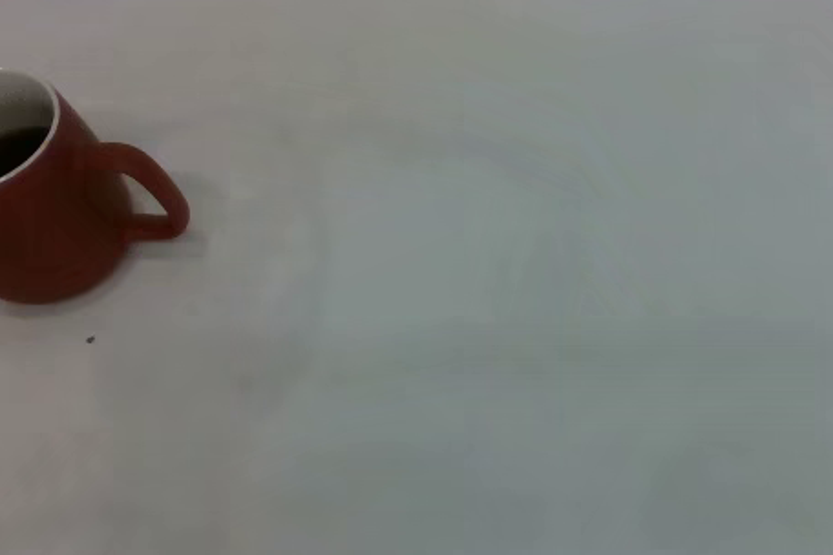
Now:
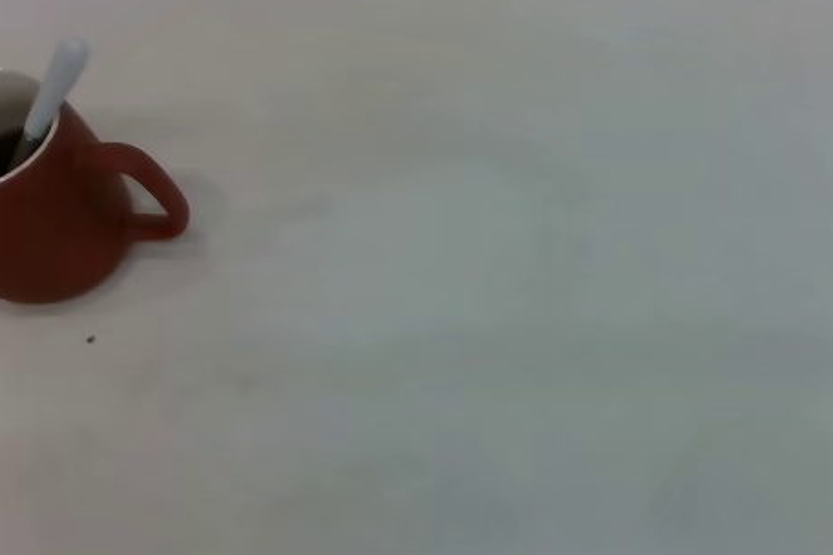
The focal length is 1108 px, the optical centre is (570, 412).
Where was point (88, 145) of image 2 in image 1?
[87, 145]
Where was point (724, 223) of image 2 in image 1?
[723, 223]
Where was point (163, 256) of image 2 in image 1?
[163, 256]
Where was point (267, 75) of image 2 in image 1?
[267, 76]
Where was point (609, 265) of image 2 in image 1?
[608, 265]
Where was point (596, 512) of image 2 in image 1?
[595, 512]
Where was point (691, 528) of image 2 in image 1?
[690, 528]
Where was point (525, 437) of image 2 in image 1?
[524, 437]
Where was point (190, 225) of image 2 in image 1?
[190, 225]
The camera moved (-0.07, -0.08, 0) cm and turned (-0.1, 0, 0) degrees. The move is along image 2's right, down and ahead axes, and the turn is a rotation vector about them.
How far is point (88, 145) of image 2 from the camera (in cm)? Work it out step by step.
In image 1: (87, 145)
Lens distortion: small
Corrected for the turn = (87, 145) rotated by (0.1, 0, 0) degrees = (87, 143)
Disparity in y = 143 - 145 = -2 px, too small to triangulate
Depth by eye ≈ 54.6 cm
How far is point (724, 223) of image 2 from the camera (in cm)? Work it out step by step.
In image 1: (723, 223)
Lens distortion: small
Corrected for the turn = (723, 223) rotated by (0.1, 0, 0) degrees = (723, 221)
Disparity in y = 221 - 223 = -2 px, too small to triangulate
Depth by eye ≈ 61.2 cm
